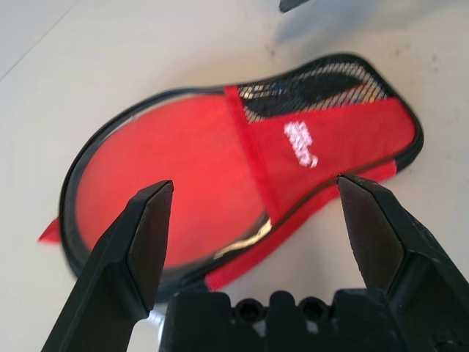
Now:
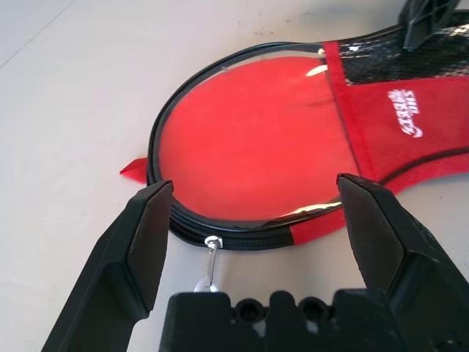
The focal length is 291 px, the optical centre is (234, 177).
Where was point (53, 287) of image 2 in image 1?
hidden
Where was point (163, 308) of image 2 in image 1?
hidden
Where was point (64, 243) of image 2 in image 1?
hidden
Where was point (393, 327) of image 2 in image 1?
on the gripper
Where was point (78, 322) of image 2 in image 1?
on the gripper
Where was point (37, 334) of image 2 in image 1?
hidden
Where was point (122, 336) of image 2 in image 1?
on the gripper
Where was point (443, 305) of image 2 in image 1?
on the gripper
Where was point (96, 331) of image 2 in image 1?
on the gripper
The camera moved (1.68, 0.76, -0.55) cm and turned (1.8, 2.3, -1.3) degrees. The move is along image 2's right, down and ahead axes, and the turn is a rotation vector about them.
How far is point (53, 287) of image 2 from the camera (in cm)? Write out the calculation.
Match in image 1: hidden, so can't triangulate
Depth by eye ~ 19.8 cm
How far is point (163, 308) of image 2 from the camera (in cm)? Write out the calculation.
Match in image 1: hidden, so can't triangulate
Depth by eye ~ 18.3 cm
